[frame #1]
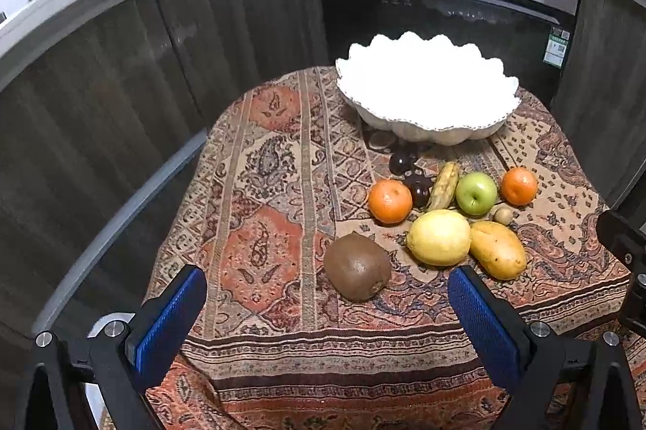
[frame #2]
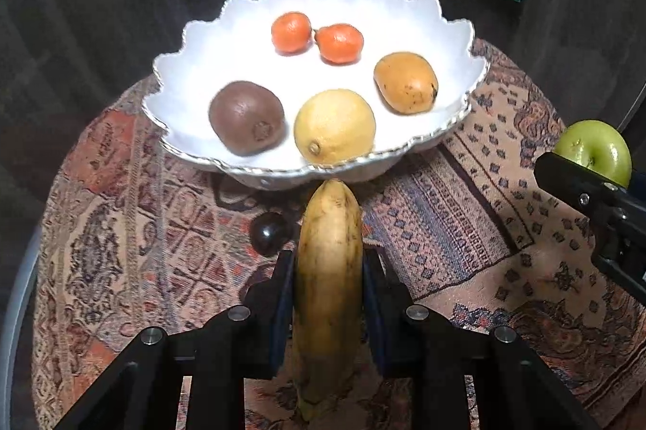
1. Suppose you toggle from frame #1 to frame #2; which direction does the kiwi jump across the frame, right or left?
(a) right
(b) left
(b) left
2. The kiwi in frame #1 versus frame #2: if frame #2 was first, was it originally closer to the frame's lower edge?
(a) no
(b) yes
(a) no
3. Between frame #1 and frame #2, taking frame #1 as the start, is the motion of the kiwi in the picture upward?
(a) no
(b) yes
(b) yes
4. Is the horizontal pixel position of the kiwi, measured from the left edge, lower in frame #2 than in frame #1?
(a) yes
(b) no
(a) yes
